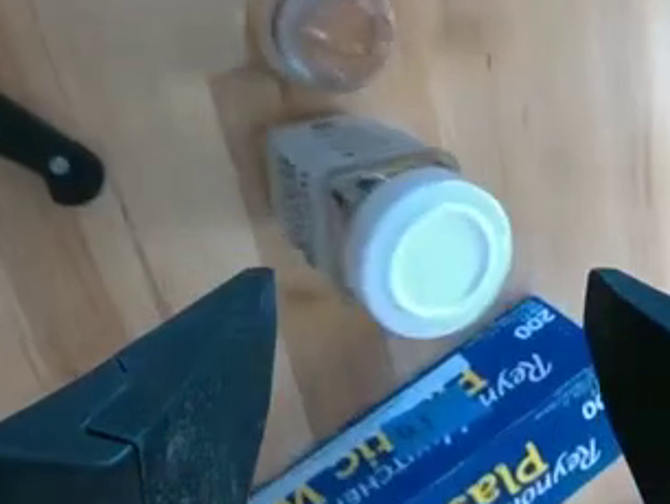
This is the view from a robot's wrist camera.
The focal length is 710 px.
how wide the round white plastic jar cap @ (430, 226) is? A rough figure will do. 0.04 metres.
